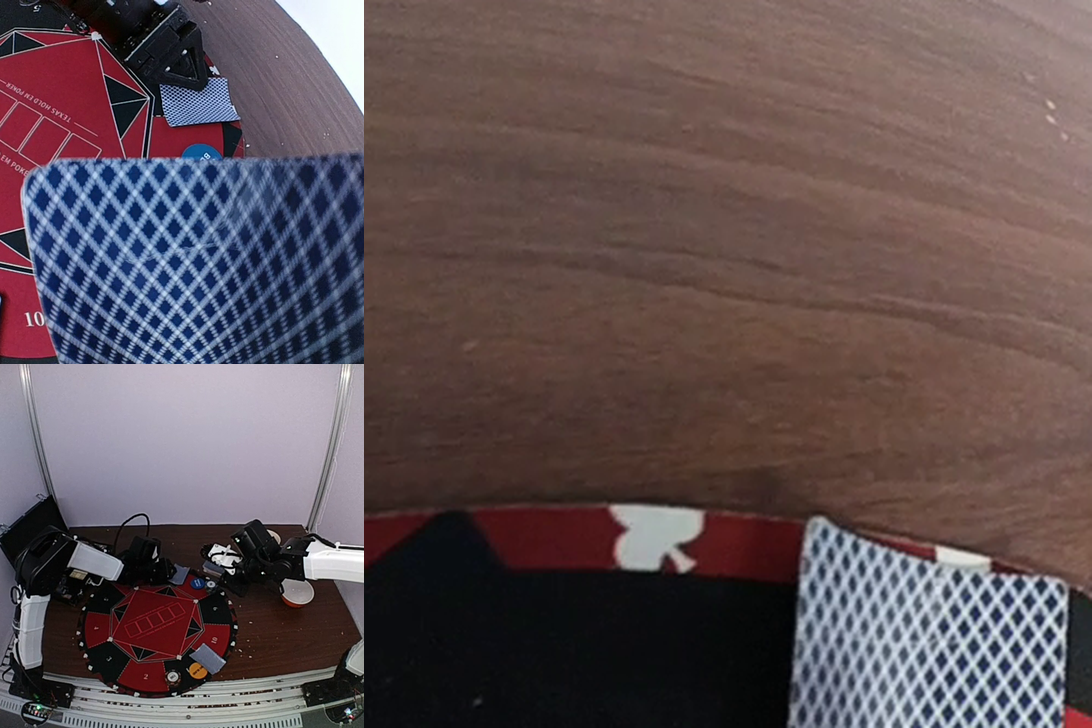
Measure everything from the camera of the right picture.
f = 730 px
<question>I want the one farther from the camera, point x=437, y=543 or point x=893, y=382.</question>
<answer>point x=893, y=382</answer>
<question>What's the z-distance of the grey-blue-backed card at x=919, y=705 from the camera in cm?</question>
<answer>10.5</answer>
<question>Depth reading at point x=430, y=568 in cm?</question>
<answer>9.2</answer>
